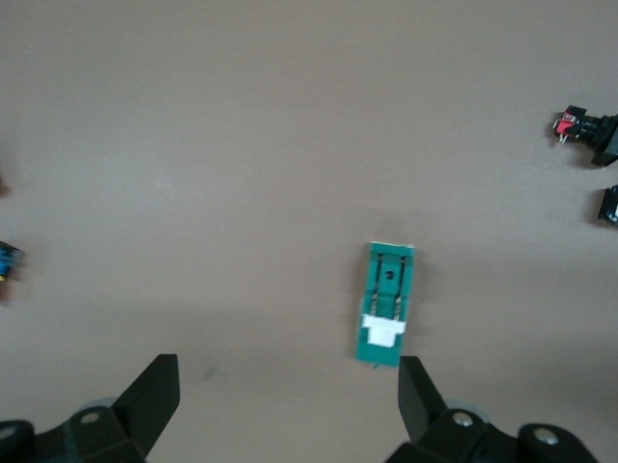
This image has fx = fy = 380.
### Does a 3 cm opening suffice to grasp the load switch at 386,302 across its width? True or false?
False.

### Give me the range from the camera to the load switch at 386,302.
35.7 cm.

